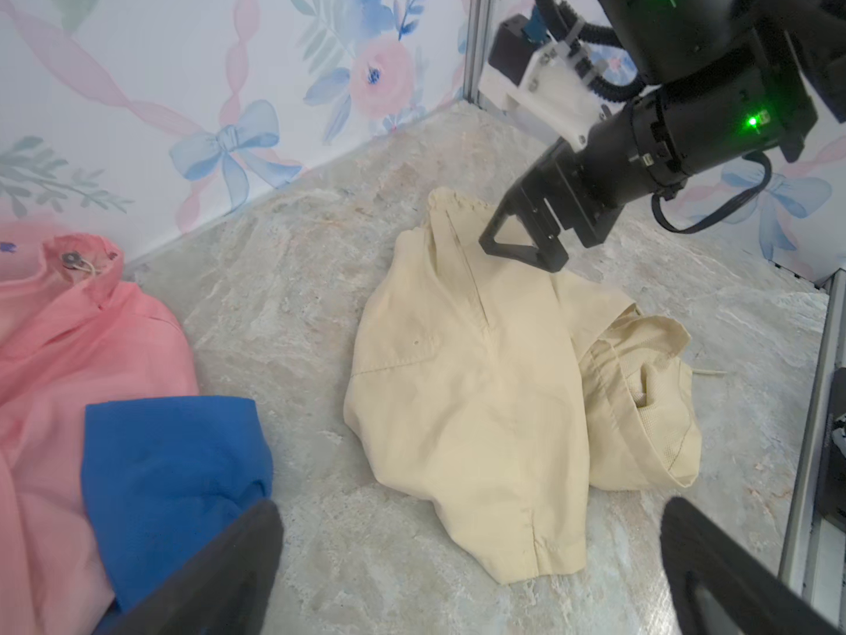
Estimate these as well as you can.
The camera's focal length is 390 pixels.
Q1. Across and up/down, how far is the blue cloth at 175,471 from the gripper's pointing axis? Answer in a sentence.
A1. Aligning the claw with the blue cloth at 175,471 in the gripper's own frame takes 8.7 in left and 6.2 in down.

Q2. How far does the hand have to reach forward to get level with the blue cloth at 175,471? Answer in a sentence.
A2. The gripper's remaining advance to be level with the blue cloth at 175,471 is 5.8 in.

